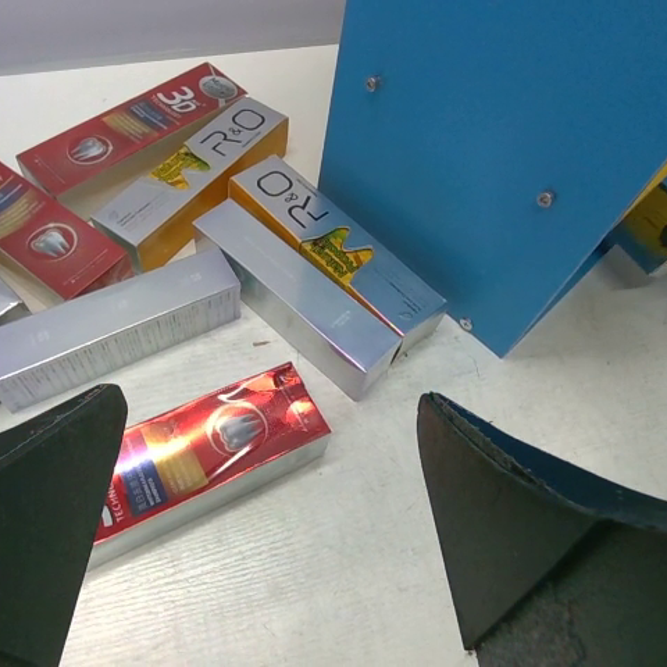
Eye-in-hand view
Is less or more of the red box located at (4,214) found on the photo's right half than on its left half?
less

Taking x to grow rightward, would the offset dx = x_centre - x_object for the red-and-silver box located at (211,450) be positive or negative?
positive

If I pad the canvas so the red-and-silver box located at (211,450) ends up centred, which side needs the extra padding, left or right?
left

